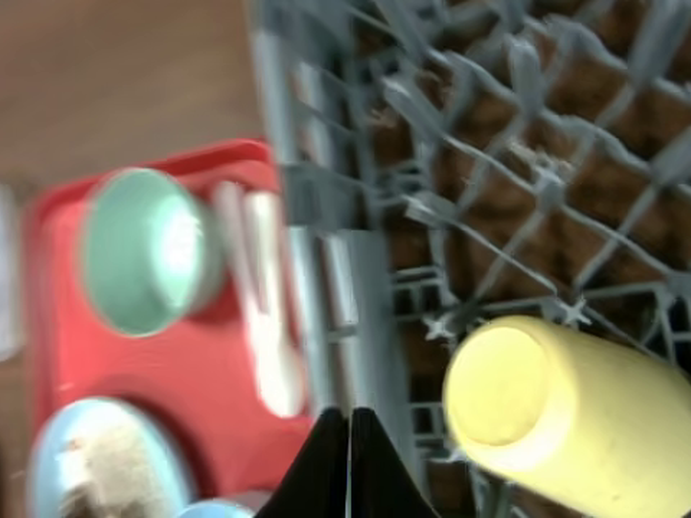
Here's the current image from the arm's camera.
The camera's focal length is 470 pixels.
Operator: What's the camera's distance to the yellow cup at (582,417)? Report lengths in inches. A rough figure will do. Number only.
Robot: 6
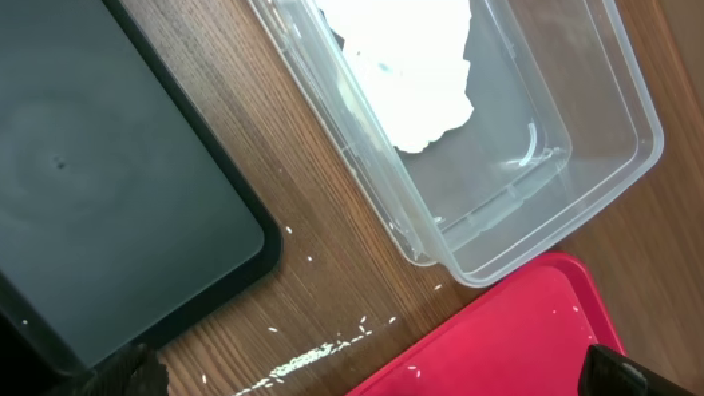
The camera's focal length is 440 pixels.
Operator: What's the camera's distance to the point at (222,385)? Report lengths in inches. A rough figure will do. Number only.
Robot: 13
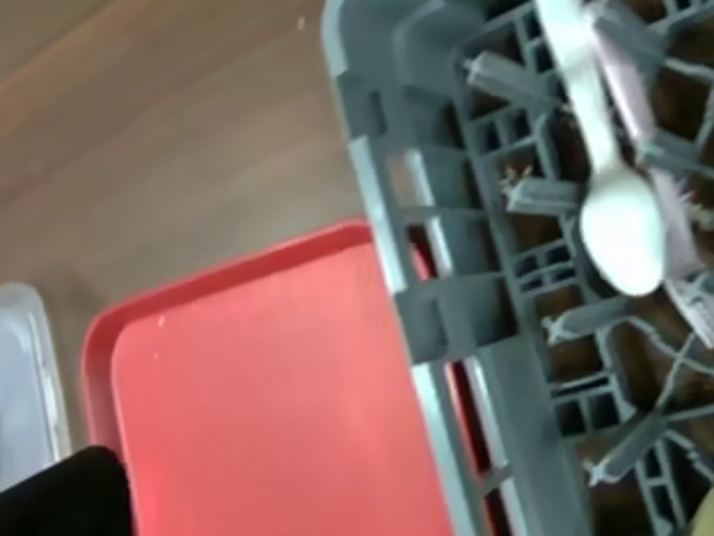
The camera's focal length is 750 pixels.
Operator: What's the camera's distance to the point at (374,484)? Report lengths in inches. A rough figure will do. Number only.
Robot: 17
